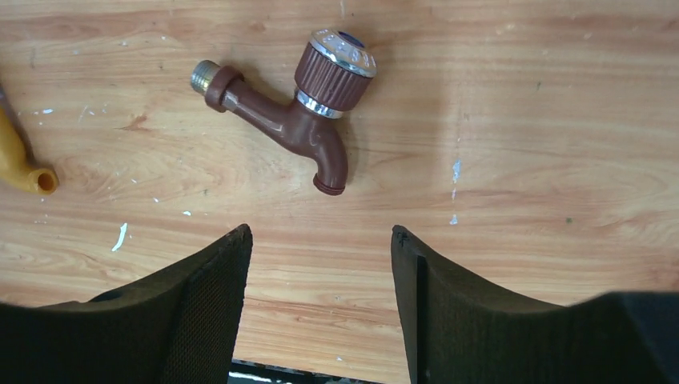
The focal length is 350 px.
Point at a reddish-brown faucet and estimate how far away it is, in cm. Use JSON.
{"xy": [300, 120], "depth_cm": 18.6}
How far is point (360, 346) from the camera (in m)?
0.27
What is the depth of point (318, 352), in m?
0.28
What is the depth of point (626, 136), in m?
0.18
